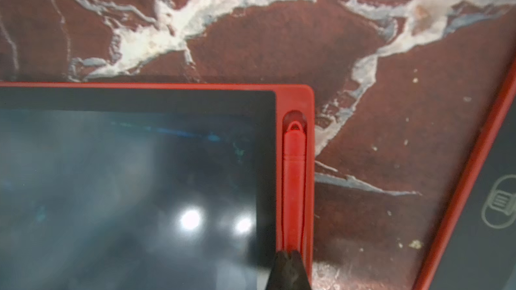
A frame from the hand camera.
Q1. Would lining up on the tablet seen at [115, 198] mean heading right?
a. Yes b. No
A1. b. No

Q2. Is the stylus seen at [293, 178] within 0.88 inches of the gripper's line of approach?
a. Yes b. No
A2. b. No

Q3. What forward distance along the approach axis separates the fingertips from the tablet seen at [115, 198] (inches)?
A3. 0.7 inches.

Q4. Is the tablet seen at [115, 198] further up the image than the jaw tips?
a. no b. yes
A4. b. yes

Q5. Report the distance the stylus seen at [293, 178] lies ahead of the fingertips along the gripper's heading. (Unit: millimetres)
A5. 12 millimetres.

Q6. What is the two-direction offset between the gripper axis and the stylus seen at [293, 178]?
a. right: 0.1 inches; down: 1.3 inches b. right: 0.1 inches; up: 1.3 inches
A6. b. right: 0.1 inches; up: 1.3 inches

